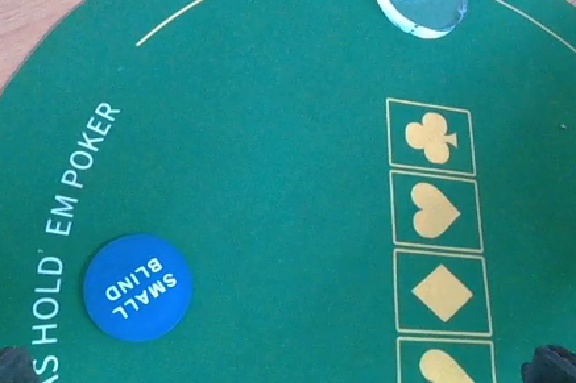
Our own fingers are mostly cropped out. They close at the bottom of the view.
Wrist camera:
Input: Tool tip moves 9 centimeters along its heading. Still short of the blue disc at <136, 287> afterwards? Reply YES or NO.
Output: YES
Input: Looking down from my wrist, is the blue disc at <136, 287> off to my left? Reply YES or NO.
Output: YES
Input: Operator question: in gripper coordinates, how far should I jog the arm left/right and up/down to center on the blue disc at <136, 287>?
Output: 6.4 centimeters left, then 6.7 centimeters down
